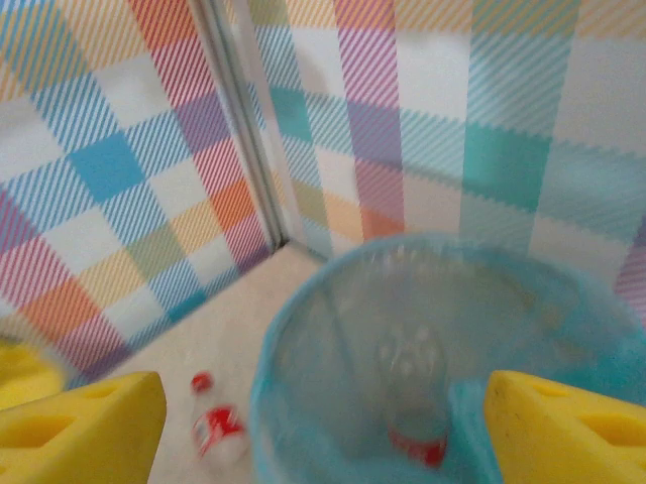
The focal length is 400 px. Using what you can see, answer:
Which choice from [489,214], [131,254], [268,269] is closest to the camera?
[489,214]

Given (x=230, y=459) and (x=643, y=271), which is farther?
(x=230, y=459)

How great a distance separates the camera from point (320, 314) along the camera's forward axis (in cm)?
35.9

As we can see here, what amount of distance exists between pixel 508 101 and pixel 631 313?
21.4cm

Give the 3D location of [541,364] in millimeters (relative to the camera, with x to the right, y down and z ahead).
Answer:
(203, 110, 357)

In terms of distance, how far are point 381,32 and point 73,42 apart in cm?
40.4

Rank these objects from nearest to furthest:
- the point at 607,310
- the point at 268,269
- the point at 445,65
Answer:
the point at 607,310 < the point at 445,65 < the point at 268,269

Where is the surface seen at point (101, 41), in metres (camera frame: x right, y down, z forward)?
(-0.299, -0.278, 0.541)

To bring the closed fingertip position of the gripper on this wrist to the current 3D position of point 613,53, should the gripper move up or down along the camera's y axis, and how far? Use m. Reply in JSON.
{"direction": "up", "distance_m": 0.180}

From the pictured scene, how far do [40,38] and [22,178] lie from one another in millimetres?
183

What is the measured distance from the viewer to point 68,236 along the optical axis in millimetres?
605

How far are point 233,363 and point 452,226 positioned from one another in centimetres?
40.3

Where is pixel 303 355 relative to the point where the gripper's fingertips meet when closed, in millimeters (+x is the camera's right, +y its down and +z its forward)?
(-14, 60, 244)

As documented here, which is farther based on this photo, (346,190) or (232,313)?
(232,313)

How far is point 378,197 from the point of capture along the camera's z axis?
596mm

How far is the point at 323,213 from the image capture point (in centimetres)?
73.5

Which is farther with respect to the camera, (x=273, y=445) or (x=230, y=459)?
(x=230, y=459)

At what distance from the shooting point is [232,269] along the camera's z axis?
86.6 cm

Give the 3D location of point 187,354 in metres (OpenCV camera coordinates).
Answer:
(-0.224, 0.190, 0.677)

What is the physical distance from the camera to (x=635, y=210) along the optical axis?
13.70 inches

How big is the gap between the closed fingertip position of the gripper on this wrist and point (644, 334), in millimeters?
276

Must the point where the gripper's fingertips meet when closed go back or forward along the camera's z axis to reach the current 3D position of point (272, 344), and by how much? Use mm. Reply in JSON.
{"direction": "forward", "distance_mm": 215}

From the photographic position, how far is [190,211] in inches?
29.05

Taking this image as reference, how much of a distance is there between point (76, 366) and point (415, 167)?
0.663 m

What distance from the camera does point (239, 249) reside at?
859 millimetres

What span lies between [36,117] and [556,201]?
64.0 cm

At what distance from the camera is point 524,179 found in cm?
40.9
